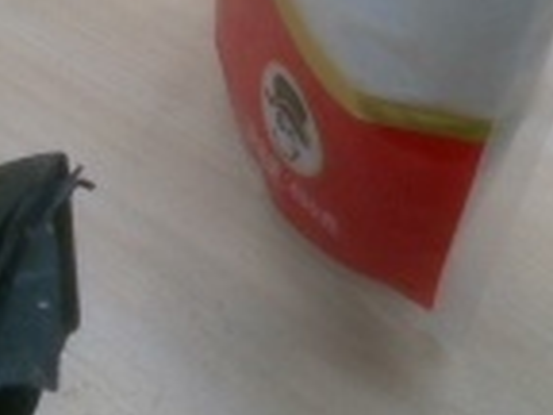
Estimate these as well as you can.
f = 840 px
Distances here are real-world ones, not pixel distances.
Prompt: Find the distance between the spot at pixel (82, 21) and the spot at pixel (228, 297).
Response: 93 mm

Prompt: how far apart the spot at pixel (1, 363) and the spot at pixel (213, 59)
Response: 148 mm

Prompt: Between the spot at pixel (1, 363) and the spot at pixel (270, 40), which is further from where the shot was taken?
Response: the spot at pixel (270, 40)

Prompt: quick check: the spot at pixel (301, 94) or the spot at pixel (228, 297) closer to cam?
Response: the spot at pixel (301, 94)

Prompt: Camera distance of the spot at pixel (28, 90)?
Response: 206 mm

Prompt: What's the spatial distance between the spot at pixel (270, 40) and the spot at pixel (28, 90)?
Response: 83 mm

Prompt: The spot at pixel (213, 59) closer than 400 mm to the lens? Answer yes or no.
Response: yes

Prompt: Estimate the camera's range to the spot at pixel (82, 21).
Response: 221 mm

